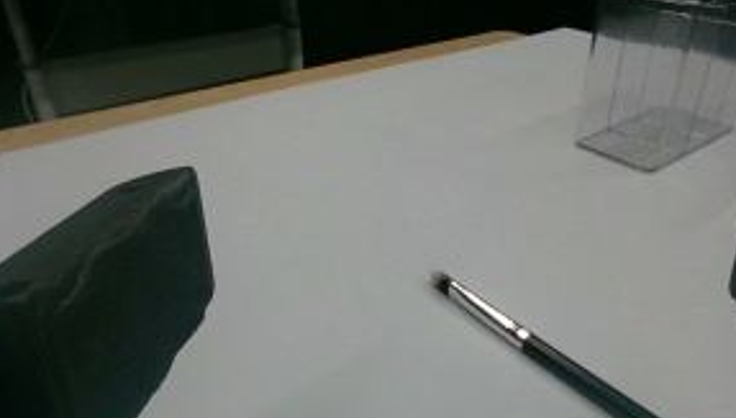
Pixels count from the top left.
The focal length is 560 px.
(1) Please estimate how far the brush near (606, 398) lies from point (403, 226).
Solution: about 13.5cm
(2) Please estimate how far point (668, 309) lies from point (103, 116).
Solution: about 44.0cm
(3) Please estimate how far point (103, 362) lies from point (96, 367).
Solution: about 0.1cm
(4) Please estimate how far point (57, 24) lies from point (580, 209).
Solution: about 186.5cm
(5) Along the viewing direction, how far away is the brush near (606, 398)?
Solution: about 18.2cm
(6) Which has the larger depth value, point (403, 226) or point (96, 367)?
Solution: point (403, 226)
